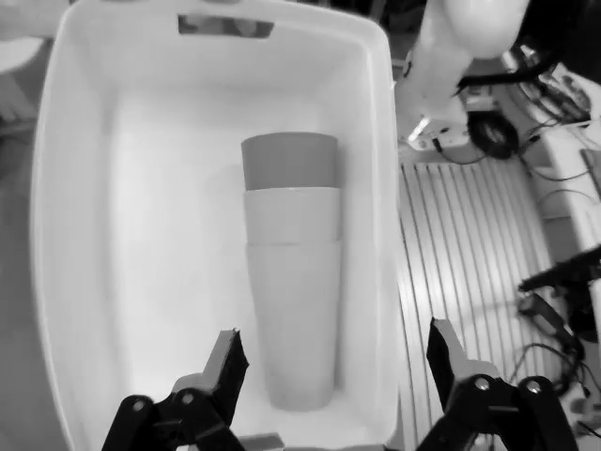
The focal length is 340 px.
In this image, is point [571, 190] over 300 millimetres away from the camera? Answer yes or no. yes
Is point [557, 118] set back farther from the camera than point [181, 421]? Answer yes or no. yes
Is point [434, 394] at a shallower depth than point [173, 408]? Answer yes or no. no
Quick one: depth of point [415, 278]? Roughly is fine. 604 millimetres
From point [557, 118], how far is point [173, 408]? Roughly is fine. 1017 millimetres
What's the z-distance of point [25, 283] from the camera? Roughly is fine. 387 millimetres
